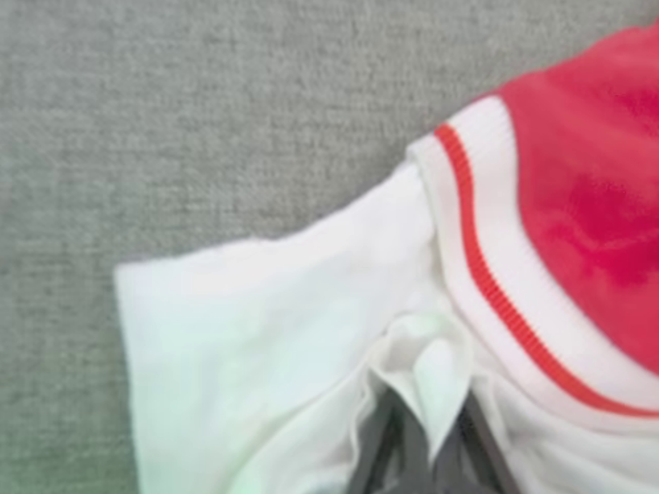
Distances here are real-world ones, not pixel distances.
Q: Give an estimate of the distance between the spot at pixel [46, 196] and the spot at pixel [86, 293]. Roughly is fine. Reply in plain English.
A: Approximately 2 centimetres.
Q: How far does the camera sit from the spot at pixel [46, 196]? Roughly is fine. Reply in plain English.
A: 12 centimetres.
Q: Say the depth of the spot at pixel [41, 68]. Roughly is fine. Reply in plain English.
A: Around 13 centimetres.
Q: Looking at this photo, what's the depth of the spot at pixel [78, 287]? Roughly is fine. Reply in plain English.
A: It's about 11 centimetres away.
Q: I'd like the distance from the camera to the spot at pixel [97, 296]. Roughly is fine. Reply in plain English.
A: About 11 centimetres from the camera.
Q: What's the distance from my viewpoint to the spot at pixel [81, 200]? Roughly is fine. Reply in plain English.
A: Close to 12 centimetres.
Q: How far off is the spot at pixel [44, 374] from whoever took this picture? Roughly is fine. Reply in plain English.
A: 11 centimetres, roughly.
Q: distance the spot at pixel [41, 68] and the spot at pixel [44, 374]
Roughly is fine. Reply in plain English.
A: Around 6 centimetres.
